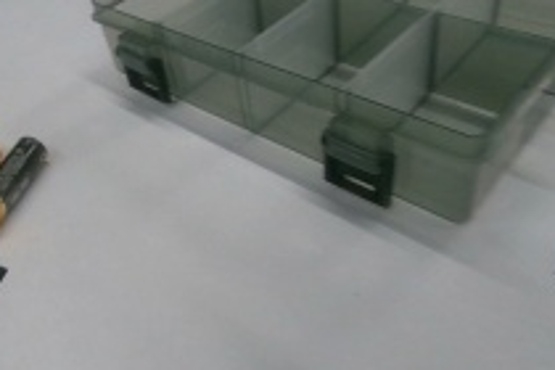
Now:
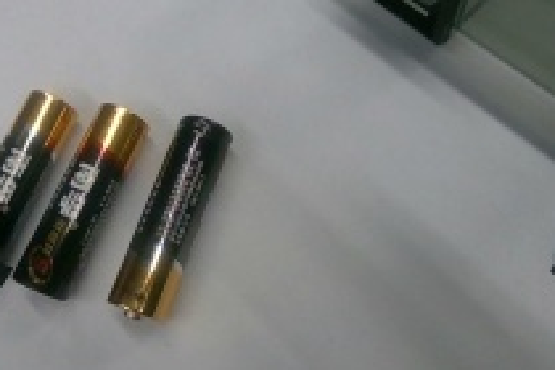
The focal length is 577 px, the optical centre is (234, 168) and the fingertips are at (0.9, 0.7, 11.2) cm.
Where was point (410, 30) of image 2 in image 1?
[155, 101]
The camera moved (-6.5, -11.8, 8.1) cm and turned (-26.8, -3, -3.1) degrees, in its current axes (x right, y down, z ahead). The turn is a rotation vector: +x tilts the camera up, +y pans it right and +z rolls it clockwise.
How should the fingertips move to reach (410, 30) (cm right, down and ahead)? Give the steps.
Same point in image 1: (155, 101)
Lens distortion: small
Corrected for the turn = (155, 101) rotated by (26.8, 3, 3.1) degrees = (187, -216)
Shift in y = -216 - 30 = -246 px
Pixels from centre = -216 - 168 = -384 px
Depth = (focal length * move down - pixels from centre * move ahead) / shift = (577 * (-11.8) - (-384) * 8.1) / (-246) = (-6808.6 - (-3110.4)) / (-246) = -3698.2 / (-246) = 15.0 cm
Right of the camera = (x - centre x) * depth / focal length = (410 - 234) * 15.0 / 577 = 4.6 cm
Down from the camera = (y - centre y) * depth / focal length = (30 - 168) * 15.0 / 577 = -3.6 cm
Offset = (right, down, depth) - fingertips = (4.6, -3.6, 15.0) - (0.9, 0.7, 11.2) = (3.7, -4.3, 3.8) cm
Is that point where the fingertips would close? no
